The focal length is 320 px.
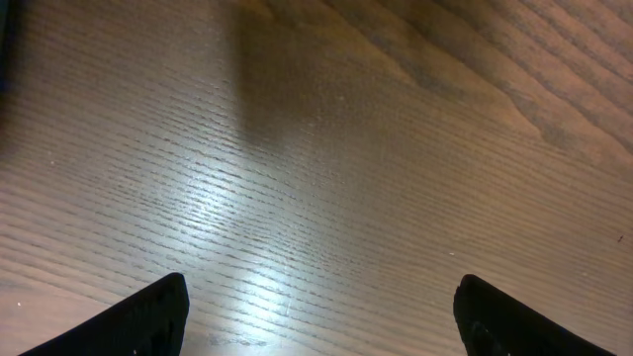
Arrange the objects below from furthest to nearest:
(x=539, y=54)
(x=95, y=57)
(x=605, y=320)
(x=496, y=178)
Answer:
(x=605, y=320) > (x=496, y=178) > (x=539, y=54) > (x=95, y=57)

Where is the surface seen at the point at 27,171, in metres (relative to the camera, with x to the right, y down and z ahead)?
(-0.146, -0.003, 0.159)

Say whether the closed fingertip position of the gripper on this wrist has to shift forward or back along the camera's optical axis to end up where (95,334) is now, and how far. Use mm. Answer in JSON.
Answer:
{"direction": "back", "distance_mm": 34}

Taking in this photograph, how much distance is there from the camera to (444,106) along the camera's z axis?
0.564 feet

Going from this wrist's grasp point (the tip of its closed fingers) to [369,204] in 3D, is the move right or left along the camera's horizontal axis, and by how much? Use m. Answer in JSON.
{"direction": "right", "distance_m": 0.030}

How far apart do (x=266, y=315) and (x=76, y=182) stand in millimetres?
130

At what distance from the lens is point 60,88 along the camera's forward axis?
0.149 metres

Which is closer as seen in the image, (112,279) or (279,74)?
(279,74)

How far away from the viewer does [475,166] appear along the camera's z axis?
0.185 metres

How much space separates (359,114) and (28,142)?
0.165m

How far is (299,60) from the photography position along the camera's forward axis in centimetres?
15.7

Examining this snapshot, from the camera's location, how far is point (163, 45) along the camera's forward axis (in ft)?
0.487

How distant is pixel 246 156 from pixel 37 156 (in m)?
0.103

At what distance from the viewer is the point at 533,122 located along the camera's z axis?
0.181 m

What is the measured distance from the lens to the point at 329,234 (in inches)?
7.43

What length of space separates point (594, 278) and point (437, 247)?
0.405 ft

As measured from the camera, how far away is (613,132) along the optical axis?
0.616ft

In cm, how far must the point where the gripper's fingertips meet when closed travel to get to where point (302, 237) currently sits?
9.2

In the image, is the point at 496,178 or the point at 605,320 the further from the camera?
the point at 605,320

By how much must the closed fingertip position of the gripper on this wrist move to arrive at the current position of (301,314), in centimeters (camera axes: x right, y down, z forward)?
(-1.0, 5.3, 10.9)

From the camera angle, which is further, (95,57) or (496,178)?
(496,178)

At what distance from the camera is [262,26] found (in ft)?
0.494

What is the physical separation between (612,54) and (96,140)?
27.5 centimetres

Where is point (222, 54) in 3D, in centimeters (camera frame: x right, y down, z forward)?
(-4.6, -5.9, 15.3)

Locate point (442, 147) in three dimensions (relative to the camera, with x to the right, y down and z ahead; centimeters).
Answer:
(6.9, -1.7, 17.9)

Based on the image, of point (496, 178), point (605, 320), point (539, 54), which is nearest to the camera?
point (539, 54)

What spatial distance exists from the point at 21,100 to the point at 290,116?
12.6 cm
